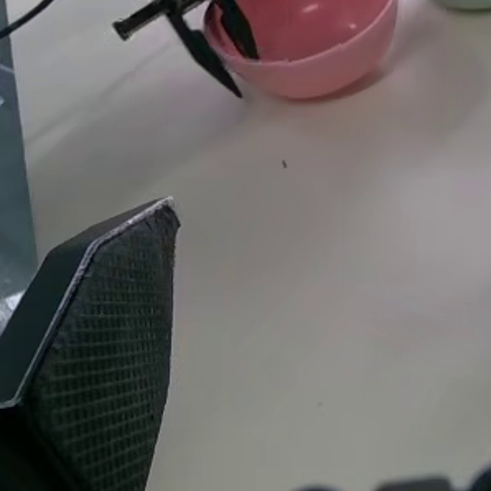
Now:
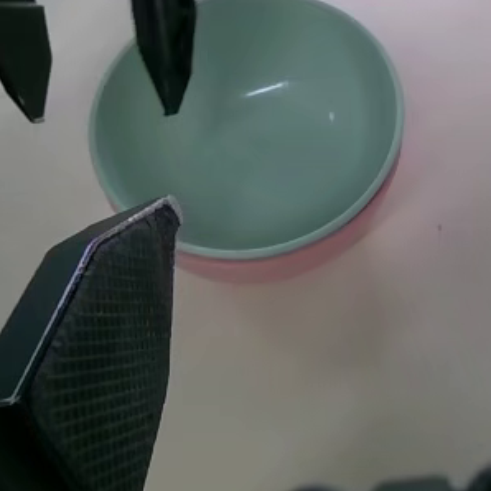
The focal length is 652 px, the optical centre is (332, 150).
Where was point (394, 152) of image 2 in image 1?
moved
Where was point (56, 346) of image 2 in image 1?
on the gripper
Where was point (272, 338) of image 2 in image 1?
[417, 465]
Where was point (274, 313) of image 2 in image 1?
[421, 437]
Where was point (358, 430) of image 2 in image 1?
out of view
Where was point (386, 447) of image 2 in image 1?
out of view
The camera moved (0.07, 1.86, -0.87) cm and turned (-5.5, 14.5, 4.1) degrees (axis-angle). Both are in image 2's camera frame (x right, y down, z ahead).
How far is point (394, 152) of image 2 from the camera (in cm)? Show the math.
Same point in image 1: it moved, so can't triangulate
Estimated depth ≈ 26.7 cm
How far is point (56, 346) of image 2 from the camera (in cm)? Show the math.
Same point in image 1: it moves with the camera, so can't triangulate
Estimated depth ≈ 6.4 cm
